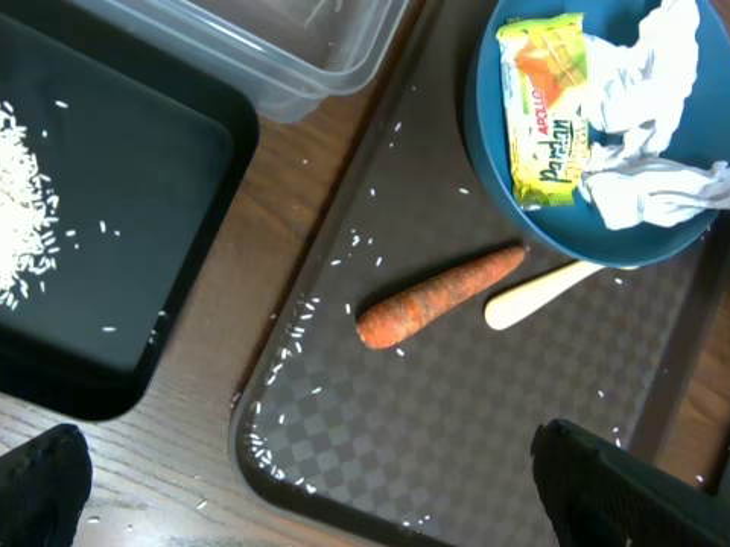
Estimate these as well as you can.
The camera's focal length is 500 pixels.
Which side of the photo is the large blue bowl at (x=707, y=139) not on, right or left?
(a) right
(b) left
-> (b)
Panning which way, right or left, would be a mistake if you want the large blue bowl at (x=707, y=139) centred in the shot?
(a) right
(b) left
-> (b)
A person stands in front of the camera, facing it. Which of their hands, left or right, is nearer to the white tissue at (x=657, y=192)?
(a) left
(b) right
-> (a)
Turned upside down by a half turn, would the image show the white tissue in its left half?
(a) no
(b) yes
-> (b)
